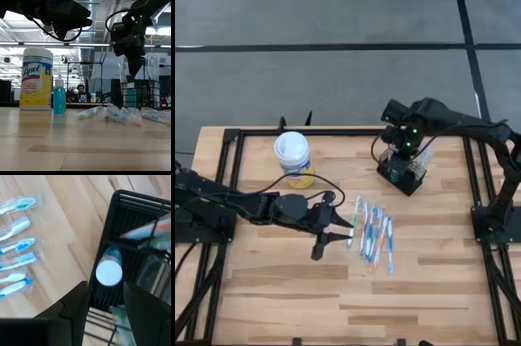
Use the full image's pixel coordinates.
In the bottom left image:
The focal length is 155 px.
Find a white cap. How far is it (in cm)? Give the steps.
Pixel: (109, 272)
Edge pixels: (107, 260), (110, 285)
Size in pixels = √((110 - 107)² + (285 - 260)²) = 25 px
Real size ≈ 2.2 cm
Depth = focal length · real size / size in pixels = 155 · 2.2 / 25 = 13.6 cm
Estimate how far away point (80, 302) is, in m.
0.074
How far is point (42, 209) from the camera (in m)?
0.234
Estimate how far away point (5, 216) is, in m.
0.248
